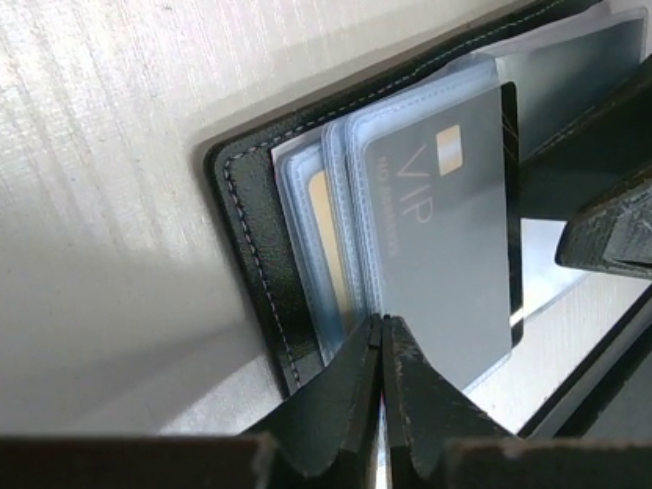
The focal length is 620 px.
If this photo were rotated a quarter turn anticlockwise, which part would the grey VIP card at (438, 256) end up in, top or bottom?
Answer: Top
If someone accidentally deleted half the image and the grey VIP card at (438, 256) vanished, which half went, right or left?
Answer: Right
